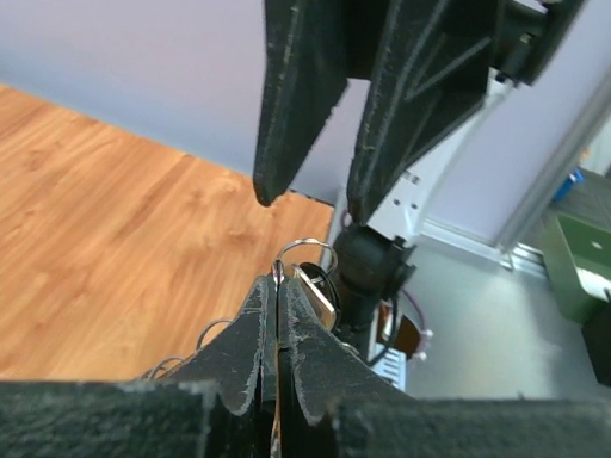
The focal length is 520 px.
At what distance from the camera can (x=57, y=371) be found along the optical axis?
0.480 metres

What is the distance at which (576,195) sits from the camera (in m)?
3.398

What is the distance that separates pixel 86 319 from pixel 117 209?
0.194 metres

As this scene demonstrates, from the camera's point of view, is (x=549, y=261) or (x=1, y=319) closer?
(x=1, y=319)

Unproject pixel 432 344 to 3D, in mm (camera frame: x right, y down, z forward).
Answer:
(162, 148, 671)

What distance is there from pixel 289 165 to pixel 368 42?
0.063 m

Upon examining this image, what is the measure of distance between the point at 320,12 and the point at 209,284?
50.3cm

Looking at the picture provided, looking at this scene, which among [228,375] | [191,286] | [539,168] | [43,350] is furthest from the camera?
[539,168]

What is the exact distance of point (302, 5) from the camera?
0.153m

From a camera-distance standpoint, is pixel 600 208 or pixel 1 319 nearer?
pixel 1 319

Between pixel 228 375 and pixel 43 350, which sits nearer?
pixel 228 375

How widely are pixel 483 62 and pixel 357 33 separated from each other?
0.153ft

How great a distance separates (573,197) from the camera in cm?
334.1

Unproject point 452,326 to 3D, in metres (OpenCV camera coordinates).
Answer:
(0.200, 0.132, 0.713)

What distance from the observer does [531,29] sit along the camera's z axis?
470 millimetres

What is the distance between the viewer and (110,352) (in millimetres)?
515

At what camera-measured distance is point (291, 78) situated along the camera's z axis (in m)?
0.154

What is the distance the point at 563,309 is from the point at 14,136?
2.852 ft

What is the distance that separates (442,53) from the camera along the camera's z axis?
0.168 meters

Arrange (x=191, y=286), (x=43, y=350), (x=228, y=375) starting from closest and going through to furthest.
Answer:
(x=228, y=375), (x=43, y=350), (x=191, y=286)

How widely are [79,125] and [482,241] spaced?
0.701 meters

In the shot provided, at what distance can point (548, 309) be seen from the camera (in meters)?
0.814

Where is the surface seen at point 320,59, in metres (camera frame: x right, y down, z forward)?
(0.005, -0.057, 0.173)
